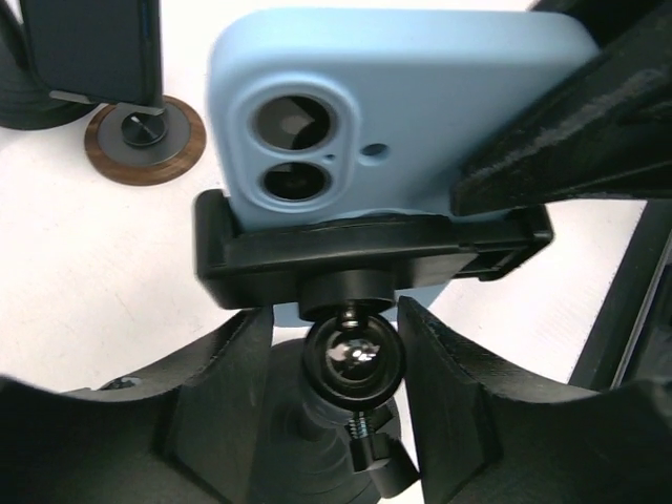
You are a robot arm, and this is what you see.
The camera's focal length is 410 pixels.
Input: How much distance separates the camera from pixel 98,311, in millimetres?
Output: The camera is 271 mm from pixel 98,311.
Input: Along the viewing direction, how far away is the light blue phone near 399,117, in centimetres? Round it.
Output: Roughly 7 cm from the viewpoint.
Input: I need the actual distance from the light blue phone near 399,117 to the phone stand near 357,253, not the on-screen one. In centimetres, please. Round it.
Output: I get 3 cm.
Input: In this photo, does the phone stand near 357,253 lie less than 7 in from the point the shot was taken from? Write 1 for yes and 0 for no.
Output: 1
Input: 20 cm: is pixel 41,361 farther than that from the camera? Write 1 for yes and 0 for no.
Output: 1
